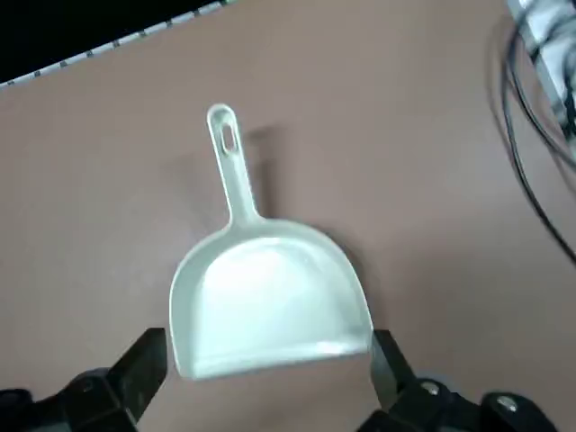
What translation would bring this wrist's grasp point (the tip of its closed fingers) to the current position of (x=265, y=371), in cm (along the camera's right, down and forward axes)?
(-2.2, 13.3, 26.9)

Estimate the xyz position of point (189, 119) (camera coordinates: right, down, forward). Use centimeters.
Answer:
(-13.2, -13.5, 46.0)

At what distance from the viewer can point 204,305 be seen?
0.44 m

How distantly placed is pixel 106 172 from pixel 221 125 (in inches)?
7.80

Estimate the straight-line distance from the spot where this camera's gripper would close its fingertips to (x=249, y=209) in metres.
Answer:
0.24

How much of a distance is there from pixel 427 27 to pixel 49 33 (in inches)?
20.27

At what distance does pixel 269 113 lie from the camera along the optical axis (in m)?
0.45

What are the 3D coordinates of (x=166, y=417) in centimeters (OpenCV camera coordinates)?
(-15.1, 24.2, 42.7)

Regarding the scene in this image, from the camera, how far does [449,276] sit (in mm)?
421

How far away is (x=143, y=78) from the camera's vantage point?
0.47 meters

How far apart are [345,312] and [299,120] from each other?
0.25m

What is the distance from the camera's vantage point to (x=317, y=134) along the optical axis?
44.7cm

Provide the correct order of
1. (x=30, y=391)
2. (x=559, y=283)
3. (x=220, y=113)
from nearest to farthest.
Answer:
(x=220, y=113) < (x=559, y=283) < (x=30, y=391)

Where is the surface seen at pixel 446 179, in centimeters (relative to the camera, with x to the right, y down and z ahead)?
(19.5, -5.1, 43.1)

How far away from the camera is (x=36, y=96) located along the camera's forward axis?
0.48 meters

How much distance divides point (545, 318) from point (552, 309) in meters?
0.01

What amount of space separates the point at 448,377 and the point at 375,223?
0.20 meters

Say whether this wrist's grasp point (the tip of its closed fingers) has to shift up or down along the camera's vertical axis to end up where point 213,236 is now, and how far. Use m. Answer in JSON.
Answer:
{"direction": "up", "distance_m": 0.032}

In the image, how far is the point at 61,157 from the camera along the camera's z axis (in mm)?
466

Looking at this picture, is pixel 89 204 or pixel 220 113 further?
pixel 89 204

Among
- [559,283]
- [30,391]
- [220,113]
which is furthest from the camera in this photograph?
[30,391]

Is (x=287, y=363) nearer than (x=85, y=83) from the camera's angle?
Yes

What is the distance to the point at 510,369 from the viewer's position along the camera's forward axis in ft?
1.33

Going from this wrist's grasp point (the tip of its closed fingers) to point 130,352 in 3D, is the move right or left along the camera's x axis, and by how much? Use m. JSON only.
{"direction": "left", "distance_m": 0.046}

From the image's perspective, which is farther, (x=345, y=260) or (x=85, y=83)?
(x=85, y=83)

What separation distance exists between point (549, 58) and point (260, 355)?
0.52 metres

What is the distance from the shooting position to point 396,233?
1.409 ft
